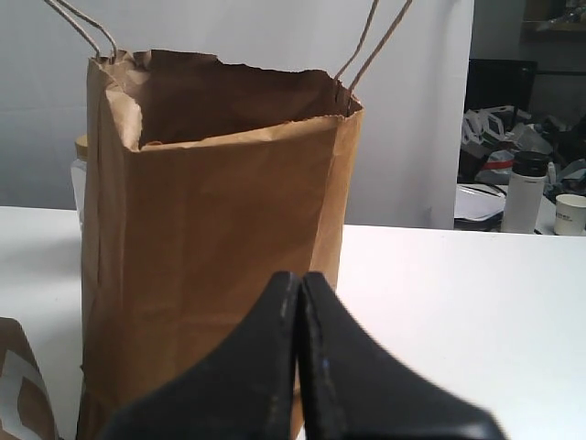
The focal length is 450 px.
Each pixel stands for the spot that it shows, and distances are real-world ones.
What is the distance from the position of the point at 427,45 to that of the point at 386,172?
24.8 centimetres

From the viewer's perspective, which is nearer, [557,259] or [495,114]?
[557,259]

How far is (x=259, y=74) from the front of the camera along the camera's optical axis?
41.8 cm

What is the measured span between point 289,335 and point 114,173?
0.187 m

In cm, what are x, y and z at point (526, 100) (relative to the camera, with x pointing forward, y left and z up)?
(351.3, -181.2, 78.2)

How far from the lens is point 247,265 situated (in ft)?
0.860

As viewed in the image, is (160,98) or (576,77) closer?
(160,98)

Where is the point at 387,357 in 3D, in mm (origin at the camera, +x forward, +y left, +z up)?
(76, -16, -26)

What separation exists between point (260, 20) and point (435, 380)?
2.294ft

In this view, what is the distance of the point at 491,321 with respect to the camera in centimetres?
50.0

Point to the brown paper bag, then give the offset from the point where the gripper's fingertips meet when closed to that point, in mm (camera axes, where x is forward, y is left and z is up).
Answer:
(210, 229), offset (126, 46, 19)

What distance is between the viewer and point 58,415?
37.0 centimetres

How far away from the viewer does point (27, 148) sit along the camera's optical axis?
97.8cm

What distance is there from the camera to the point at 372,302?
20.66 inches

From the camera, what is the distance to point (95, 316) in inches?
11.55

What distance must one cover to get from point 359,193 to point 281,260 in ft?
2.274

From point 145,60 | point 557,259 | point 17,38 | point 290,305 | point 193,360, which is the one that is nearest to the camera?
point 290,305

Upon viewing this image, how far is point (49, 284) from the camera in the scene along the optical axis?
1.785 feet
